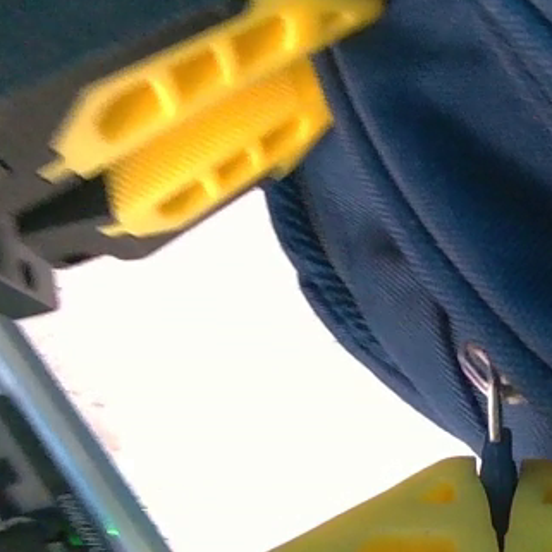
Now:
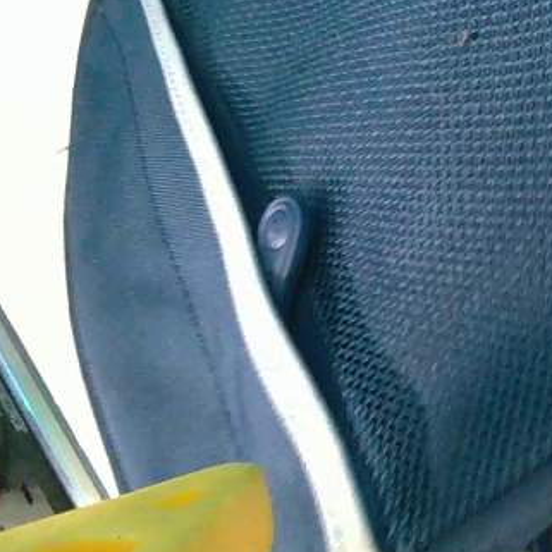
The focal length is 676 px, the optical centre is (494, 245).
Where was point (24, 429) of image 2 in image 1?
out of view
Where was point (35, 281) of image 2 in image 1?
[128, 375]
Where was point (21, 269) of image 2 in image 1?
[106, 359]
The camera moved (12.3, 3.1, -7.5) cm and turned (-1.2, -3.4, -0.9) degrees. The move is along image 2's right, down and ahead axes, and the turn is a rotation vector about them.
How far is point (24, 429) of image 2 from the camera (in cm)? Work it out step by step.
Same point in image 1: out of view, so can't triangulate
Depth by eye ≈ 41.1 cm
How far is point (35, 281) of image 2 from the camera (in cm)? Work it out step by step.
Same point in image 1: (128, 375)
Lens distortion: too large to triangulate
Depth by eye ≈ 40.7 cm
